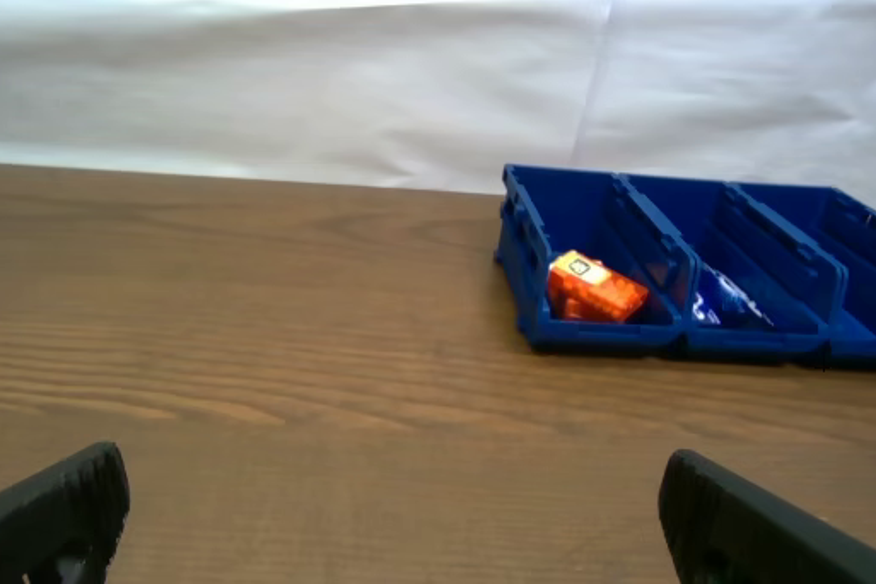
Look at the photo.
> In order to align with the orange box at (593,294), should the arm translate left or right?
right
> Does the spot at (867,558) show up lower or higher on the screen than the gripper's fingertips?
Lower
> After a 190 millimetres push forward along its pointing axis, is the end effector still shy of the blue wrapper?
Yes
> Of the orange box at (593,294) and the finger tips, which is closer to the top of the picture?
The orange box at (593,294)
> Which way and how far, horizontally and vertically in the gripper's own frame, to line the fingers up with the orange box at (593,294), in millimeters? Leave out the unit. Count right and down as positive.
[+128, +107]
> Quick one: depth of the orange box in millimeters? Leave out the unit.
382
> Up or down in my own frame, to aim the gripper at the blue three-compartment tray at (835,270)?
down
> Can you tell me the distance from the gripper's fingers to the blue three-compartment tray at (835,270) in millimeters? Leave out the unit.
395
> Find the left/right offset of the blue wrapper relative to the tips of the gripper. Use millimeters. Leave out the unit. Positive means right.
+230
